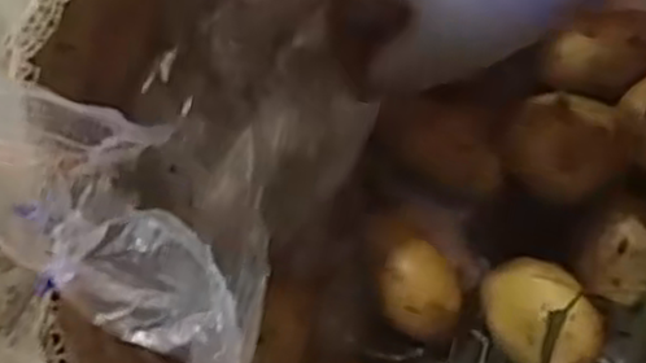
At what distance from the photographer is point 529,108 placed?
1.655ft

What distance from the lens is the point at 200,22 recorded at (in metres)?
0.41

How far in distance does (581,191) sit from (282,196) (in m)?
0.16

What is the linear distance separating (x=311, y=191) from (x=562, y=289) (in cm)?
13.7

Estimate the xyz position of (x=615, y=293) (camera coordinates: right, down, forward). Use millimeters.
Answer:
(148, 57, 475)

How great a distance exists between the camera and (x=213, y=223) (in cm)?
40.5

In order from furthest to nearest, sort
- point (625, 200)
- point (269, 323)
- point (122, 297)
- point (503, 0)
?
point (625, 200) > point (269, 323) > point (503, 0) > point (122, 297)

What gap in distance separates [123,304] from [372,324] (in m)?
0.25

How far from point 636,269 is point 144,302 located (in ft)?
0.97

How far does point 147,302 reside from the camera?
0.855ft

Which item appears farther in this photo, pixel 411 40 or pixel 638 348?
pixel 638 348

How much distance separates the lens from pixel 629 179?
492mm

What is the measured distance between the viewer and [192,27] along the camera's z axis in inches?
16.01

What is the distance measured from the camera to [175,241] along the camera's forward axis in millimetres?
271

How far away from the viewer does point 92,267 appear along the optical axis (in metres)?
0.26

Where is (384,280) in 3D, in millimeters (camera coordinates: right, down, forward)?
(32, 51, 480)

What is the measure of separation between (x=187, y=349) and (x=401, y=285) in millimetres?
233

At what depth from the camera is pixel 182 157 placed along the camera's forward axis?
0.40 metres

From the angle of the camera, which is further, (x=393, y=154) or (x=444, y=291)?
(x=393, y=154)

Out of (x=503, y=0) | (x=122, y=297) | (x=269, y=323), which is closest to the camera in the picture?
(x=122, y=297)

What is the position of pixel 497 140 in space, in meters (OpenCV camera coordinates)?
(0.094, -0.022, 0.504)

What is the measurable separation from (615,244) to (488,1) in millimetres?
184

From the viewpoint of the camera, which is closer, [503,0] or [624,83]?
[503,0]
